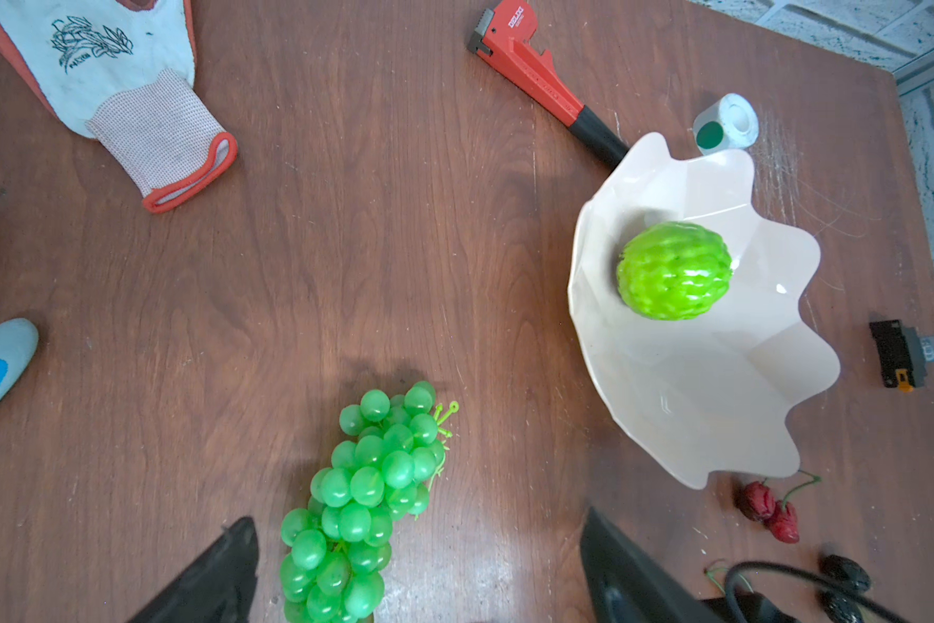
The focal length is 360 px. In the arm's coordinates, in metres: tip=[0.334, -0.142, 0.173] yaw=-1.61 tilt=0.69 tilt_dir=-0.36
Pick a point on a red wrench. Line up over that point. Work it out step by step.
Red wrench: at (532, 71)
Spot straight below the gripper: (369, 464)
Gap right in the image ~ 0.141 m
Gap up in the image ~ 0.300 m
Image right, in the arm's axes = (cos(yaw), sin(yaw)) = (cos(-1.61), sin(-1.61)) = (-0.039, -0.999)
Image up, in the arm's axes = (-sin(yaw), cos(yaw)) = (0.999, -0.039)
Move = gap right * image right + gap up * image up = 0.141 * (-0.039, -0.999) + 0.300 * (0.999, -0.039) = (0.294, -0.153) m
Goal = tip + move = (0.334, -0.142) + (0.294, -0.153) = (0.628, -0.295) m
Distance to move = sqrt(0.294**2 + (-0.153)**2) = 0.331 m
Lined up to begin with (within 0.02 m)? 0.331 >= 0.02, so no
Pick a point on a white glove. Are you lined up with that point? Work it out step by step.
White glove: at (105, 71)
Spot straight below the gripper: (369, 464)
Gap right in the image ~ -0.169 m
Gap up in the image ~ 0.226 m
Image right, in the arm's axes = (cos(yaw), sin(yaw)) = (cos(-1.61), sin(-1.61)) = (-0.039, -0.999)
Image up, in the arm's axes = (-sin(yaw), cos(yaw)) = (0.999, -0.039)
Move = gap right * image right + gap up * image up = -0.169 * (-0.039, -0.999) + 0.226 * (0.999, -0.039) = (0.232, 0.160) m
Goal = tip + move = (0.334, -0.142) + (0.232, 0.160) = (0.566, 0.018) m
Distance to move = sqrt(0.232**2 + 0.160**2) = 0.282 m
Lined up (within 0.02 m)? 0.282 >= 0.02, so no
